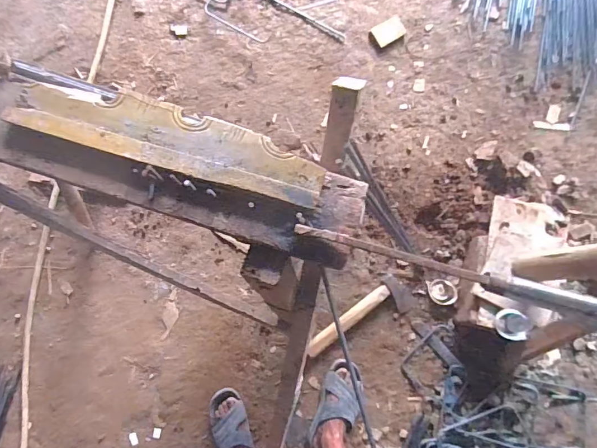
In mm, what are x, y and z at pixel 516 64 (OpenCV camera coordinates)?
(695, -519, 1467)

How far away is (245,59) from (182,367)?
3.410 ft

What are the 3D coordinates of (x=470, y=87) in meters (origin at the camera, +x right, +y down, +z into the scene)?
(0.555, -0.449, 1.461)

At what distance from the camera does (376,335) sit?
133.8cm

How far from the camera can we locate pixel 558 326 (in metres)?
1.139

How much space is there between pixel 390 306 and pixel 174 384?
733mm

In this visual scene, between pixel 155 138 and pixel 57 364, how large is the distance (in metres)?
1.170

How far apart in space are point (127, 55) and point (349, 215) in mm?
1208

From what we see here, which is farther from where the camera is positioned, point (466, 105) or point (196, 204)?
point (466, 105)

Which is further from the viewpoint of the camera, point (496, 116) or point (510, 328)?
point (496, 116)

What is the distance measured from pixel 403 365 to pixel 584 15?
49.76 inches

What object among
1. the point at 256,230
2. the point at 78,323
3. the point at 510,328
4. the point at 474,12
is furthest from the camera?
the point at 474,12

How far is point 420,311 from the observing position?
1338mm

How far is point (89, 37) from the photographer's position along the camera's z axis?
146.6 cm

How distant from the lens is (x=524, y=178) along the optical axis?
1366 millimetres

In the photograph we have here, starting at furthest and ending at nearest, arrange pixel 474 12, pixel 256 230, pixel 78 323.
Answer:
1. pixel 474 12
2. pixel 78 323
3. pixel 256 230

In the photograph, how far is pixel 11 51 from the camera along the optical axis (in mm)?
1382

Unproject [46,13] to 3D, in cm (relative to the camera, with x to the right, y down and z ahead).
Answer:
(-97.4, -81.2, 148.0)

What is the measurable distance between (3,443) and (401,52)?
1864 millimetres

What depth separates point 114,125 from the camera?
20.83 inches

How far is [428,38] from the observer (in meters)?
1.431

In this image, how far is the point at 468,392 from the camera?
1306 millimetres

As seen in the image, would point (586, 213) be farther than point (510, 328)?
Yes
